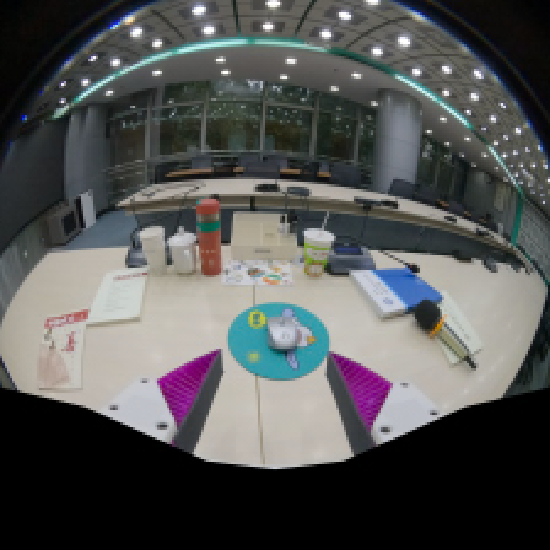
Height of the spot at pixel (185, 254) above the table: 81 mm.
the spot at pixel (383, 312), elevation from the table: 24 mm.
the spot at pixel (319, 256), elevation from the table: 82 mm.
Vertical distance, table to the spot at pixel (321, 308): 0 mm.
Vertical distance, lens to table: 361 mm.
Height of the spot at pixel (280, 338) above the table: 35 mm.
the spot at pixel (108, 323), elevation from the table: 0 mm.
